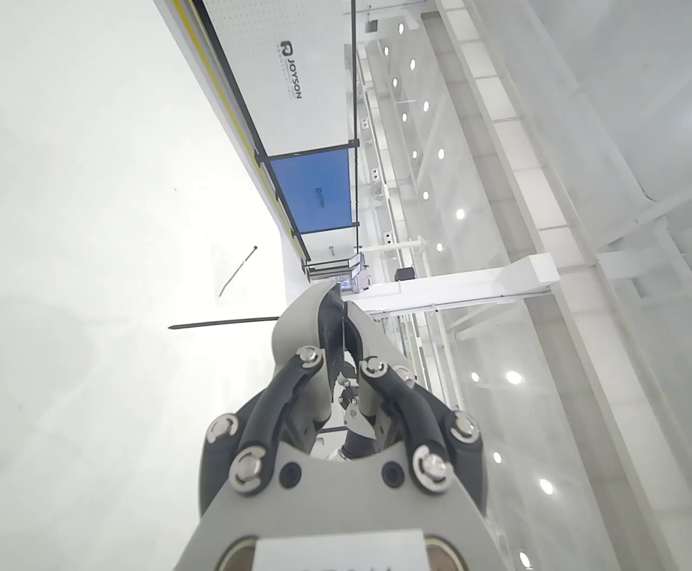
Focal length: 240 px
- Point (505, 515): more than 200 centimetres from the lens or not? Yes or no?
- yes
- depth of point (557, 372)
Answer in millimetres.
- 3064 millimetres from the camera.
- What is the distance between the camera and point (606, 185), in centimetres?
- Depth: 276.6 centimetres.
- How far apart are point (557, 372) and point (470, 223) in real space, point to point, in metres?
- Around 2.466 metres, point to point.
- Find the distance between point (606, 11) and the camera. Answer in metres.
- Looks like 2.502 metres.
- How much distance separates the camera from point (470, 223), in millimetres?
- About 4055 millimetres from the camera.
